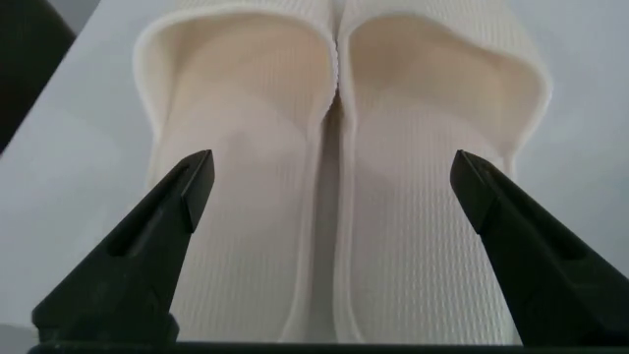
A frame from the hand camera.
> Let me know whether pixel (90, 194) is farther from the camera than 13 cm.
yes
